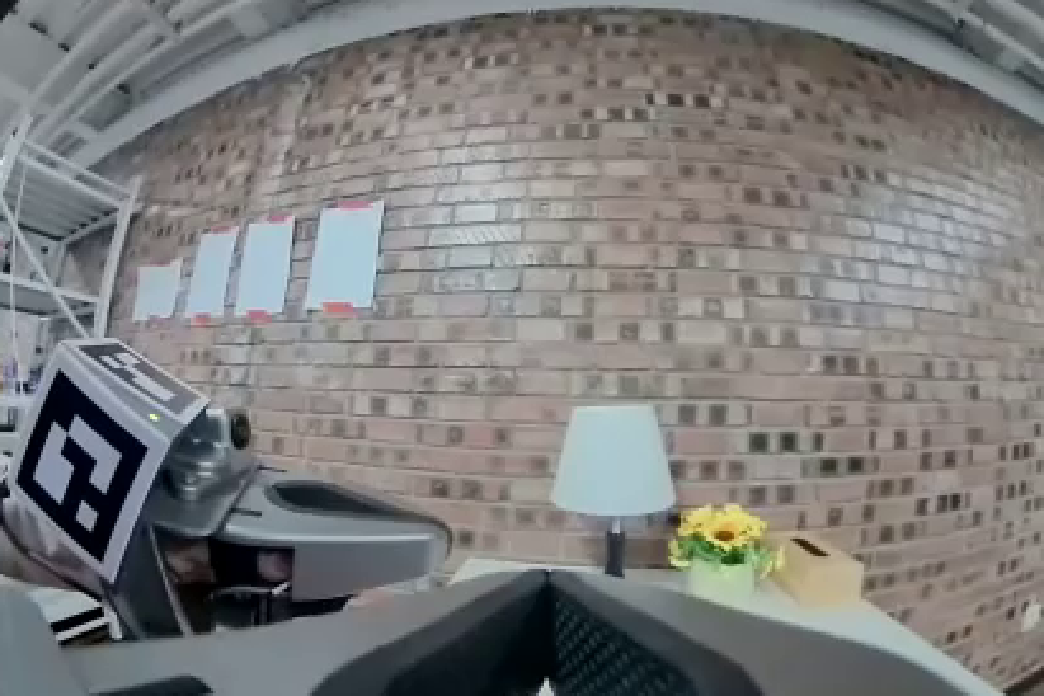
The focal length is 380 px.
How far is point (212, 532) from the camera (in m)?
0.107
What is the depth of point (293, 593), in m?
0.129
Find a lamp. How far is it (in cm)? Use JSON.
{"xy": [615, 463], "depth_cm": 57.2}
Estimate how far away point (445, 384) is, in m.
0.859
